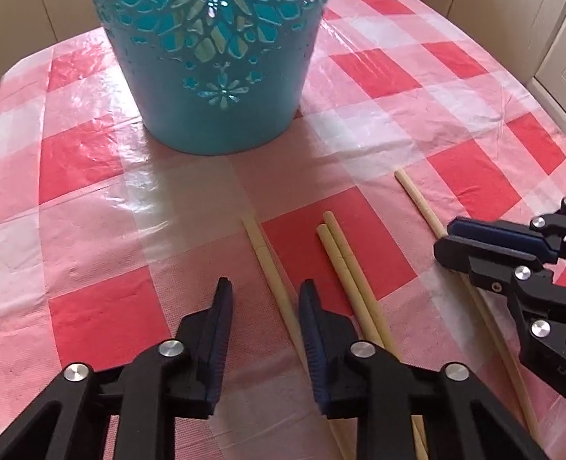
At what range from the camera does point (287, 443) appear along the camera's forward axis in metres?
0.10

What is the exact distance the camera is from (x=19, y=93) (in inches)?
7.00

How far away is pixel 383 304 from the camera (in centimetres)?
13.4

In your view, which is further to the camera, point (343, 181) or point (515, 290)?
point (343, 181)

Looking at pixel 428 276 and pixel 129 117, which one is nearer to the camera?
pixel 428 276

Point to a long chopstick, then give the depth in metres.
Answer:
(419, 198), 0.162 metres

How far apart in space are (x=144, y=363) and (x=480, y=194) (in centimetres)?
19.4

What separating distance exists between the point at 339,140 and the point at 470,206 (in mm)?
89

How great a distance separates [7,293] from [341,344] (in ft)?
0.52

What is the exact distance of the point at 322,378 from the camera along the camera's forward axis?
7.8cm

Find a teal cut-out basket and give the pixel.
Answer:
(212, 28)

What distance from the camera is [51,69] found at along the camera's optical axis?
0.19 metres

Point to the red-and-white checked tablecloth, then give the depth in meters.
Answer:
(100, 173), 0.152 meters

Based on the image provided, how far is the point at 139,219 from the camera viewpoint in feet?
0.47

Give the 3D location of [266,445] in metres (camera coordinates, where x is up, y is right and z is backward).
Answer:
(-0.084, -0.005, -0.102)

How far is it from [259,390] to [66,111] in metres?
0.21

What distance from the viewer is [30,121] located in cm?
16.5

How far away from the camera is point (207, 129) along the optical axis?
0.478ft

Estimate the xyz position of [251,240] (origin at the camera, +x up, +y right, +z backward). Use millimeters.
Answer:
(-5, -14, -144)

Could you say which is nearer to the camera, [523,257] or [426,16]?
[523,257]
